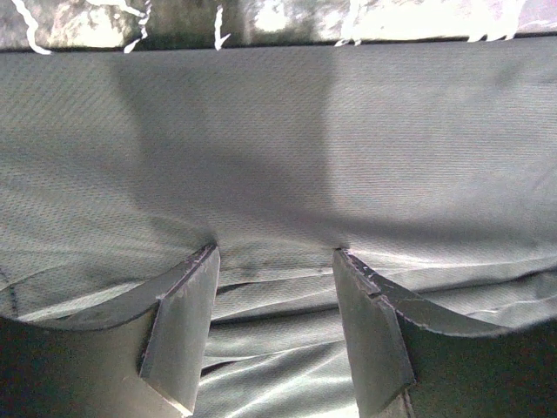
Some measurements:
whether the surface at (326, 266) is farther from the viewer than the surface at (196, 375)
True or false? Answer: true
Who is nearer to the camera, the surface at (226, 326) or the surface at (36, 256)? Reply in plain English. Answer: Depth-wise, of the surface at (226, 326) and the surface at (36, 256), the nearer is the surface at (36, 256).
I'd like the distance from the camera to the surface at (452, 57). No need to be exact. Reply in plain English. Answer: The surface at (452, 57) is at a depth of 12 cm.
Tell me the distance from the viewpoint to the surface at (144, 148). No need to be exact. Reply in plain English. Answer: The range from the camera to the surface at (144, 148) is 12 cm.
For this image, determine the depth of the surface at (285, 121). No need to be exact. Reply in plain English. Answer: In this image, the depth of the surface at (285, 121) is roughly 13 cm.
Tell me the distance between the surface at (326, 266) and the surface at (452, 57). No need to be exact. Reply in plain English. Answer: The surface at (326, 266) and the surface at (452, 57) are 10 cm apart.
